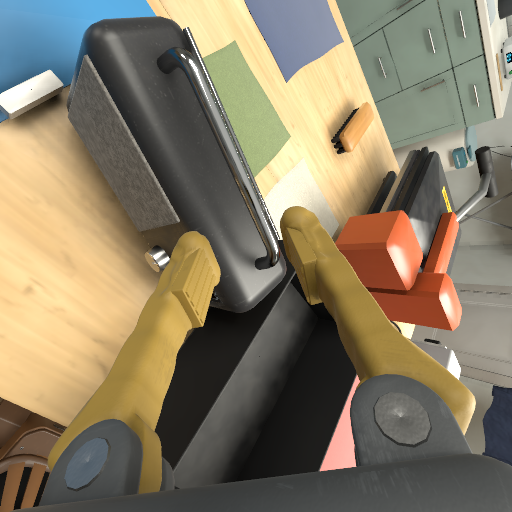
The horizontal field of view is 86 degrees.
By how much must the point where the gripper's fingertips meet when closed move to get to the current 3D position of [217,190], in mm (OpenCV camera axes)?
(-30, -52, 101)

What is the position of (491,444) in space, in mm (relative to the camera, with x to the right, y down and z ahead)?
(1371, 1097, 1587)

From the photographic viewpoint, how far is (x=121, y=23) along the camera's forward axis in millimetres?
191

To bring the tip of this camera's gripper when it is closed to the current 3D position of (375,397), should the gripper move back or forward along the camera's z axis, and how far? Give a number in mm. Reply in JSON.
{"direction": "back", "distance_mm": 82}

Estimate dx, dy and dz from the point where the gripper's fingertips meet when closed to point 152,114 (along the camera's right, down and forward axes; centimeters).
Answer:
(-7.3, -10.0, 6.7)

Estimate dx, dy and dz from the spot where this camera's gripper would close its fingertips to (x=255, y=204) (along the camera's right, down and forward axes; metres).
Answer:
(0.003, -0.036, 0.083)

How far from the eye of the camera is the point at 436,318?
1.757 feet

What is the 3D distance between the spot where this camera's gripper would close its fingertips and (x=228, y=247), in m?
0.110

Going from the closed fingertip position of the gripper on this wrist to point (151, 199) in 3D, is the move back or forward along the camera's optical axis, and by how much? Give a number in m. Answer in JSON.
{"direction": "forward", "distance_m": 0.107}

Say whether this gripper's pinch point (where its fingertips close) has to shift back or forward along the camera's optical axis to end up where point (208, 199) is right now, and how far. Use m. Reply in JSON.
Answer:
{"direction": "forward", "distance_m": 0.095}

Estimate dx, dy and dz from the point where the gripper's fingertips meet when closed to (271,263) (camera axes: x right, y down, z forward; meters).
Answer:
(0.018, 0.012, 0.108)

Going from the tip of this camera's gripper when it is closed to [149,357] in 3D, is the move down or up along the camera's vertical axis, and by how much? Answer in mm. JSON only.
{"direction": "down", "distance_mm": 36}

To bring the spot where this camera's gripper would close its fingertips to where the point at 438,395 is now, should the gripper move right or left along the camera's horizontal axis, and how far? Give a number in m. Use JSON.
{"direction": "right", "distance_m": 0.038}

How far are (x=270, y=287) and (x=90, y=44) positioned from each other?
23.7 cm

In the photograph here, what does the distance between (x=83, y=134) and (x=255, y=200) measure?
0.627 ft

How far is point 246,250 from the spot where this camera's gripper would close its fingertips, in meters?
0.121

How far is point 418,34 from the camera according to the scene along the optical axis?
165.6cm

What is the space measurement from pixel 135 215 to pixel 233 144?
14.8cm

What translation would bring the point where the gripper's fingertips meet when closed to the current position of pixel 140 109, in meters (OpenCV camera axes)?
(-0.080, -0.102, 0.063)

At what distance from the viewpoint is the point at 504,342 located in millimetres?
2374
